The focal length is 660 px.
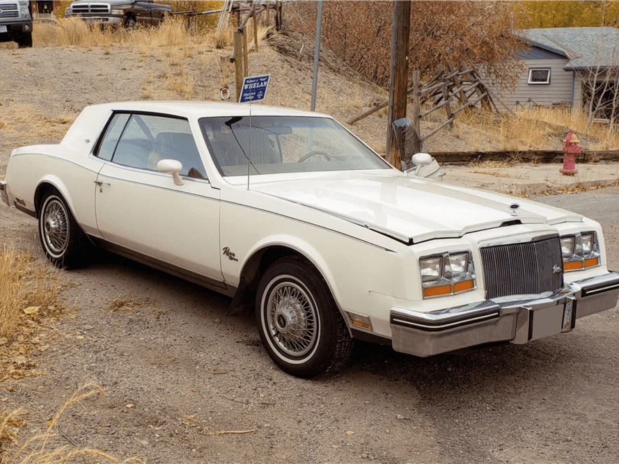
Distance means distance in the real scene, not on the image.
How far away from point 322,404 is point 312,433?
0.31 meters

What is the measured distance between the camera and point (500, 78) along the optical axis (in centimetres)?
2697

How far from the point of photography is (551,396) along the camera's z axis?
148 inches

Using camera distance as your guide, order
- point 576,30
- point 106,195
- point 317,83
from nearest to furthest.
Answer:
point 106,195 < point 317,83 < point 576,30

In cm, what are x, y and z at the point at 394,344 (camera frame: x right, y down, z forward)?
(43, 57, 334)

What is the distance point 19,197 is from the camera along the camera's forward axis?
20.8ft

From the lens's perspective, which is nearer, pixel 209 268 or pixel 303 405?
pixel 303 405

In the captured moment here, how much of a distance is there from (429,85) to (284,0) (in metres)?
7.54

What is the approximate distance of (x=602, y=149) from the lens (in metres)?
18.0

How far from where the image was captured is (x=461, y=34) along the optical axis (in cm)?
2310

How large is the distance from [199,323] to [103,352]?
79cm

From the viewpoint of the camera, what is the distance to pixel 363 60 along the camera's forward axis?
24.3 metres

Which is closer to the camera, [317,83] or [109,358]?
[109,358]

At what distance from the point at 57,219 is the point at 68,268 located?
0.45 meters

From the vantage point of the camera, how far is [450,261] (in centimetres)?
338

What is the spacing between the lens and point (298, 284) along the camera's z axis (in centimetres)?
379

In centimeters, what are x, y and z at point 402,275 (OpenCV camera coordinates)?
(47, 22, 328)

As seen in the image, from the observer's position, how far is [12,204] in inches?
258

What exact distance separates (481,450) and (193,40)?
18.3m

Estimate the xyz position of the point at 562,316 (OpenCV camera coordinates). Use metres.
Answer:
(1.41, 0.47, 3.67)

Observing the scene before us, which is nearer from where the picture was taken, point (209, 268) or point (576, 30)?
point (209, 268)

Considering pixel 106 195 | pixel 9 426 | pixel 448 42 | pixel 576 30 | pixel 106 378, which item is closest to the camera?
pixel 9 426

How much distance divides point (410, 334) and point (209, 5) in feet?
139
